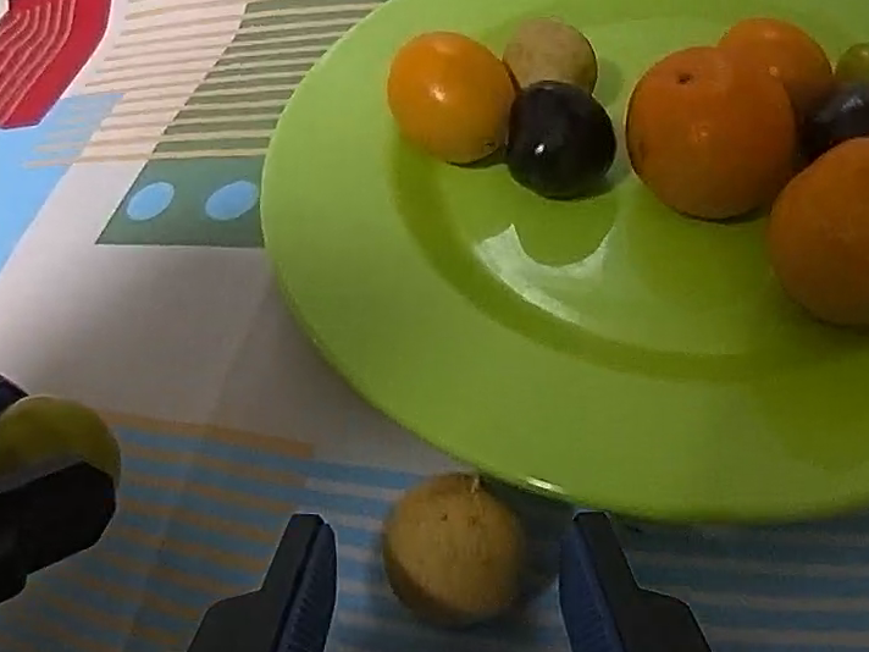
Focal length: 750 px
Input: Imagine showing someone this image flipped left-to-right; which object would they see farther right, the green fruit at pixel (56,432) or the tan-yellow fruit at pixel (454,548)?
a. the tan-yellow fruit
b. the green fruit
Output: b
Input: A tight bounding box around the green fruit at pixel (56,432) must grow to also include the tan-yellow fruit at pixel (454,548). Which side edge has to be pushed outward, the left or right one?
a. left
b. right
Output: b
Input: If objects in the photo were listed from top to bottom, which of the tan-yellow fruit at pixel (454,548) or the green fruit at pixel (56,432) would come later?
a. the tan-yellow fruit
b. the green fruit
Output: a
